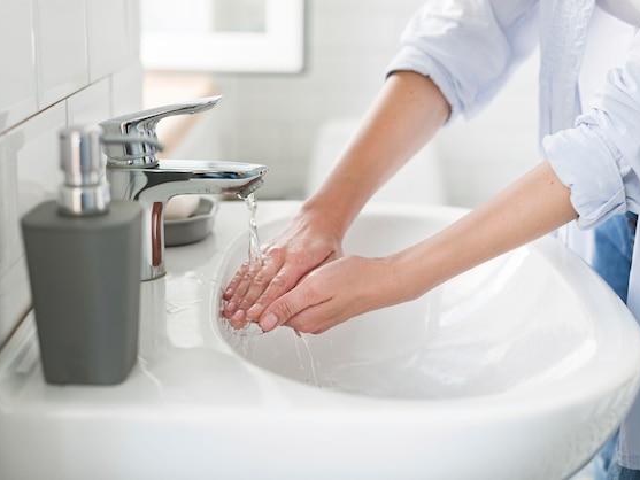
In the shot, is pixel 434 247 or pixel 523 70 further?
pixel 523 70

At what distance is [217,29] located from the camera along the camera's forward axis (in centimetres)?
228

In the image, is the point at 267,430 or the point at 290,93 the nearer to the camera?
the point at 267,430

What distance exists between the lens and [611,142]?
72 centimetres

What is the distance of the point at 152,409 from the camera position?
538mm

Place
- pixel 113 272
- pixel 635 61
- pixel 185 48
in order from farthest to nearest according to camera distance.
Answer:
pixel 185 48 → pixel 635 61 → pixel 113 272

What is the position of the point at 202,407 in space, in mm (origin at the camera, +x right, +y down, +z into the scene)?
(-71, 102, 541)

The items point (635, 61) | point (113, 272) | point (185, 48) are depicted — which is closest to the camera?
point (113, 272)

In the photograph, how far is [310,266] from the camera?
840mm

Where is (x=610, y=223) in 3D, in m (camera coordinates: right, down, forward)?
(0.34, -0.02, 1.04)

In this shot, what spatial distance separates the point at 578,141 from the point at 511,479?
30cm

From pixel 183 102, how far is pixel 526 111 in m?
1.87

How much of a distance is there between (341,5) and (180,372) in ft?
6.37

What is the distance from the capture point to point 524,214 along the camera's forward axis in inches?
29.4

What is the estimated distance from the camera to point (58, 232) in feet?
1.65

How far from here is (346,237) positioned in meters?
0.98

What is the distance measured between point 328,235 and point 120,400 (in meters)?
0.37

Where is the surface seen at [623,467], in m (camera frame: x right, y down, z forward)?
(0.30, 0.23, 0.89)

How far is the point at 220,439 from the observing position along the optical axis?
1.76ft

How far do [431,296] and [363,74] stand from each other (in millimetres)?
1586

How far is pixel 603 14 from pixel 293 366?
496mm

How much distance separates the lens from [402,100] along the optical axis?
101 cm

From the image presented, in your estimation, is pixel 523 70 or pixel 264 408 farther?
pixel 523 70
